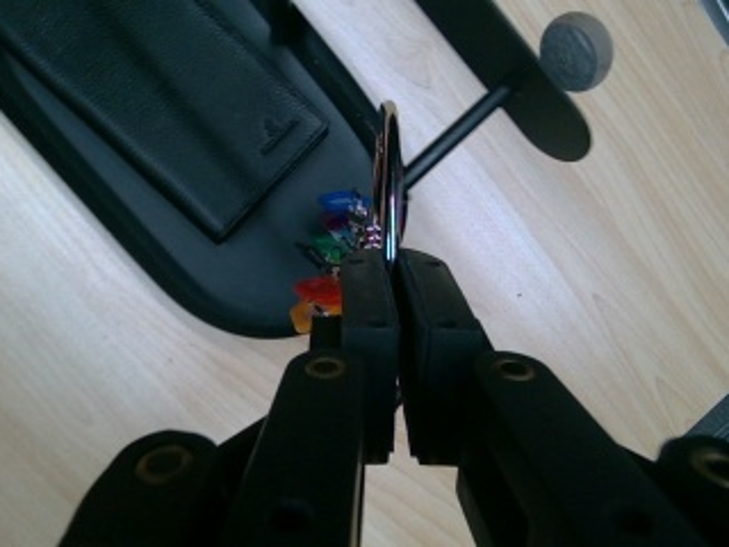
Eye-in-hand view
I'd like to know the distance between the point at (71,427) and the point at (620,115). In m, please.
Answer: 0.392 m.
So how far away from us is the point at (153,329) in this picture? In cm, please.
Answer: 29.1 cm.
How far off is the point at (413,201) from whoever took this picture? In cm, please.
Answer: 30.8 cm.
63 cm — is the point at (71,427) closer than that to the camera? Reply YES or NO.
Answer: YES.
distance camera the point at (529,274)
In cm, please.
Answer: 32.3 cm.
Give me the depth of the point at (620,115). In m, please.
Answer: 0.321 m.
